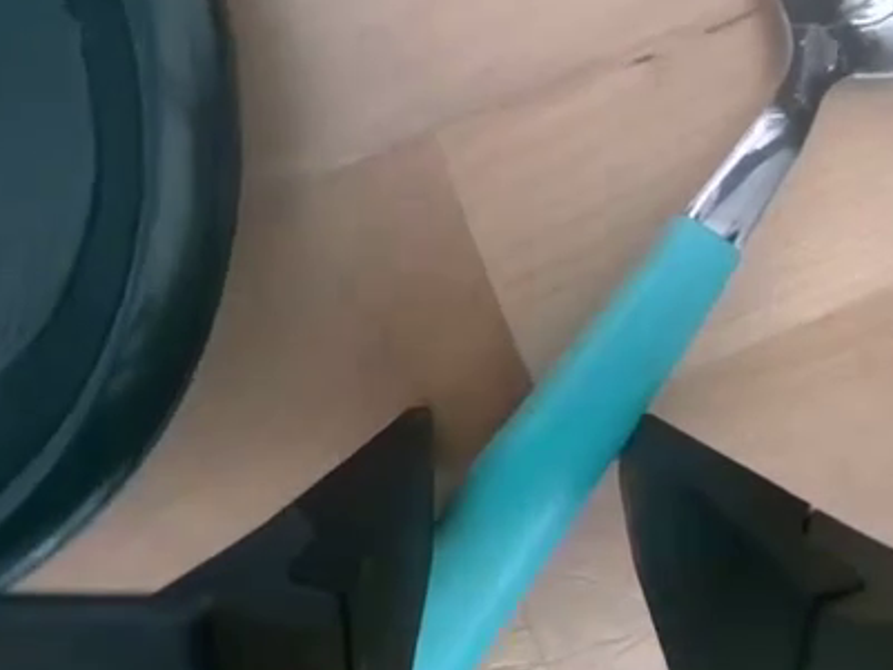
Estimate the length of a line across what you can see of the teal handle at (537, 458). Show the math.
True size ≈ 1.4 cm
Edge pixels: (498, 433), (588, 491)
Size in pixels = √((588 - 498)² + (491 - 433)²) = 107 px
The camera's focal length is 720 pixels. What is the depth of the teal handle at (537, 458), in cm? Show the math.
Depth = focal length × true size / size in pixels = 720 × 1.4 / 107 = 9.4 cm
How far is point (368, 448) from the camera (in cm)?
8.1
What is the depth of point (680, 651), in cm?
8.0
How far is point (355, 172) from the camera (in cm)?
9.6
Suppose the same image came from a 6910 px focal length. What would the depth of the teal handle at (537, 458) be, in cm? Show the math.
Depth = focal length × true size / size in pixels = 6910 × 1.4 / 107 = 90.4 cm
